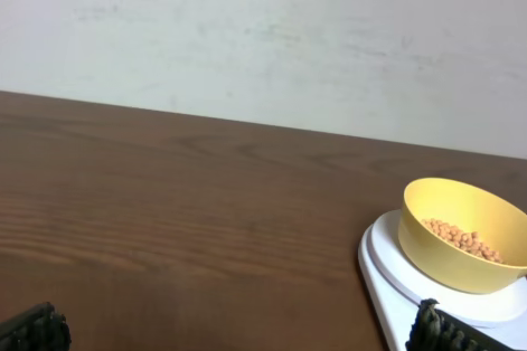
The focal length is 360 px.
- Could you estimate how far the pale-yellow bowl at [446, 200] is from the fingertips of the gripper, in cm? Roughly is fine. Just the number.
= 33
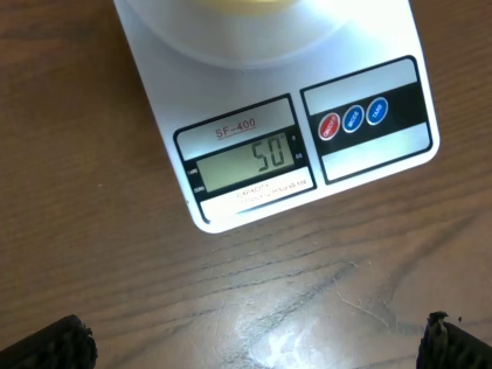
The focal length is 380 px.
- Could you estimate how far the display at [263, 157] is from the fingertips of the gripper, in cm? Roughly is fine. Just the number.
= 13
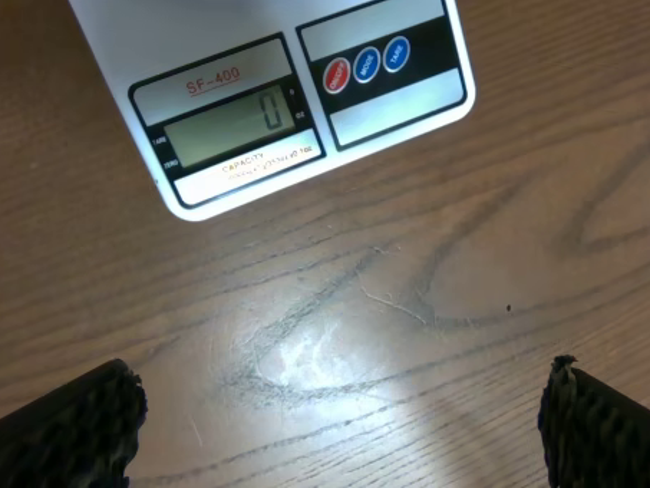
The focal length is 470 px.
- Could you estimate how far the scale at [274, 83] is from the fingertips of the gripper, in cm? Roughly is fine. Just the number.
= 14
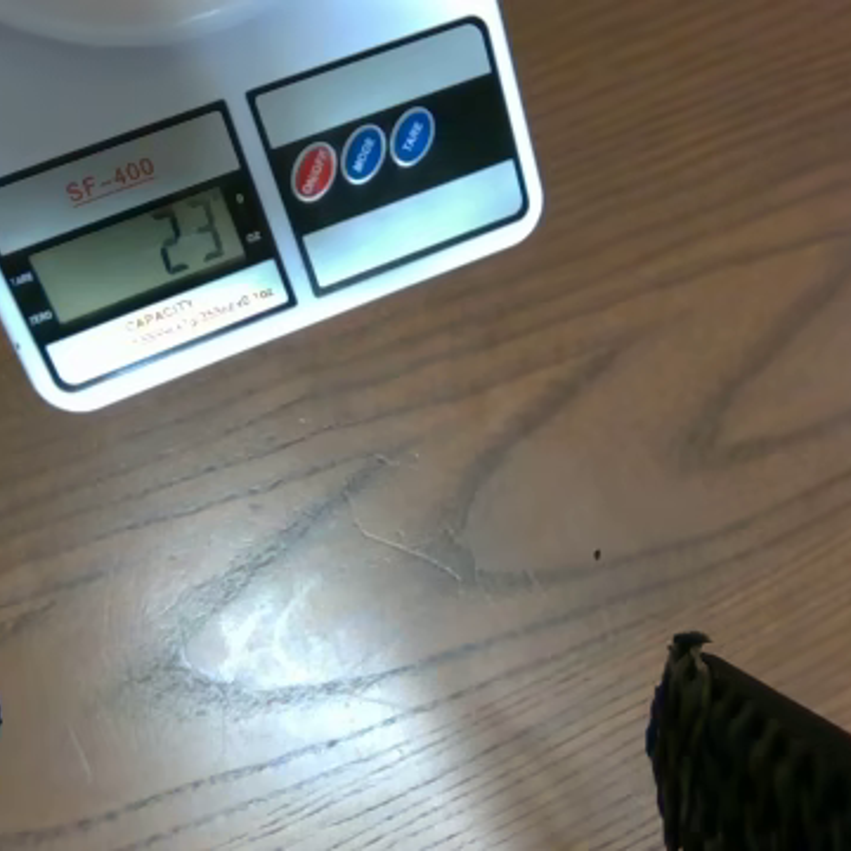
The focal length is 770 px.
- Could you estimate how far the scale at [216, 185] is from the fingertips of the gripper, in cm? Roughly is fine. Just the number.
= 14
